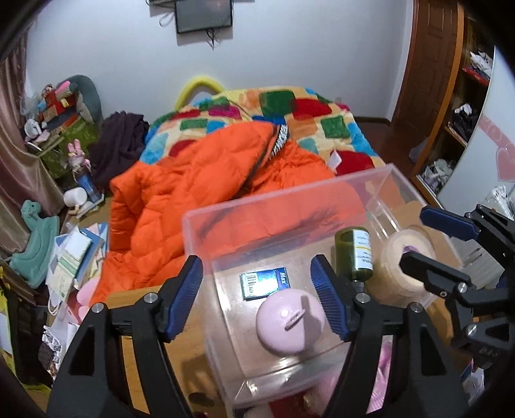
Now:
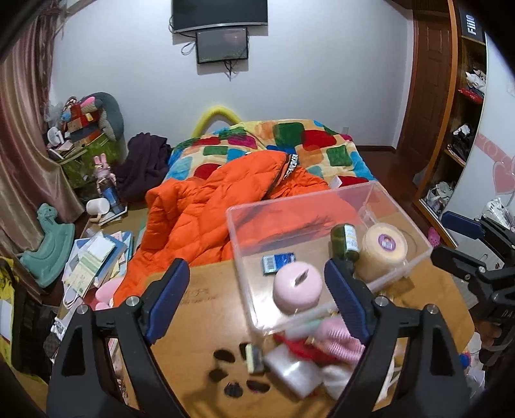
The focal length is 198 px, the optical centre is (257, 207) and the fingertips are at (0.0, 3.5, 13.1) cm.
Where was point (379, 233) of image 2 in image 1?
[402, 245]
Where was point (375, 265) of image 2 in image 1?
[392, 287]
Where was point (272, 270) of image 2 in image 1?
[254, 294]
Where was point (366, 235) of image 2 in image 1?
[387, 247]
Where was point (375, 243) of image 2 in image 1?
[398, 260]
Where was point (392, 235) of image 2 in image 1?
[417, 246]
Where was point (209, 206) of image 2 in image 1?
[174, 200]
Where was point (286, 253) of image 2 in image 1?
[275, 268]
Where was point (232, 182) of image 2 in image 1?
[202, 166]
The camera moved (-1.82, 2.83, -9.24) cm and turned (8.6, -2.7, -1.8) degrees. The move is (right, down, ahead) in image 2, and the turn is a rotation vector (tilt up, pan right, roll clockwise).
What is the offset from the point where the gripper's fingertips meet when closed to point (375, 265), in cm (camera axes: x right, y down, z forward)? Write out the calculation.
In image 1: (392, 287)
Lens distortion: too large to triangulate
Depth ≈ 21.1 cm
Right of the camera ≈ 14.9 cm
Down from the camera ≈ 7.3 cm
Offset = (right, down, depth) − fingertips = (14.9, 7.3, 21.1) − (0.0, 3.5, 13.1) = (14.9, 3.8, 8.0) cm
Between the fingers? no
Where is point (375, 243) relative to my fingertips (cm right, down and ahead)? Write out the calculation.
In image 1: (398, 260)
Lens distortion: too large to triangulate
Depth ≈ 22.3 cm
Right of the camera ≈ 15.4 cm
Down from the camera ≈ 4.6 cm
Offset = (right, down, depth) − fingertips = (15.4, 4.6, 22.3) − (0.0, 3.5, 13.1) = (15.4, 1.1, 9.2) cm
Between the fingers? no
